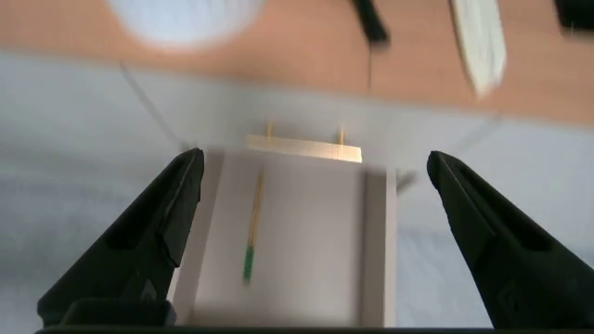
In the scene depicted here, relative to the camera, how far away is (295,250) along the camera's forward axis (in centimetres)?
61.9

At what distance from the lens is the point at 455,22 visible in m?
0.298

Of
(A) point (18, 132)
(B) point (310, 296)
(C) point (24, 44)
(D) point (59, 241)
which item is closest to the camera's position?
(C) point (24, 44)

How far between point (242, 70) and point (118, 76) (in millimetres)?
113

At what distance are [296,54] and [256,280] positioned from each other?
0.465 meters

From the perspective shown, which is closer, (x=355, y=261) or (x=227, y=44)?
(x=227, y=44)

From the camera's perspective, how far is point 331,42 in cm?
28.5

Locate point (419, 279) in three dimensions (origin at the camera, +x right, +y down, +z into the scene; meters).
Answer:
(0.382, 0.350, 0.936)

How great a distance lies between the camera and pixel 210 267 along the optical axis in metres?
0.592

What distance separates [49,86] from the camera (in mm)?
297

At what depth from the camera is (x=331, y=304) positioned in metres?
0.590

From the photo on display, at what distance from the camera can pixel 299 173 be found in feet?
2.157

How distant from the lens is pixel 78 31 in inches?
10.71

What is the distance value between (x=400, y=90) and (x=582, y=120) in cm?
17.2

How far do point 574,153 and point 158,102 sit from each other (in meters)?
0.422

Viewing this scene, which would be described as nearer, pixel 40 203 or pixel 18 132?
pixel 18 132

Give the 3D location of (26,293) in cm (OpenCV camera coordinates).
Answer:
(-79.5, 37.5, 89.0)

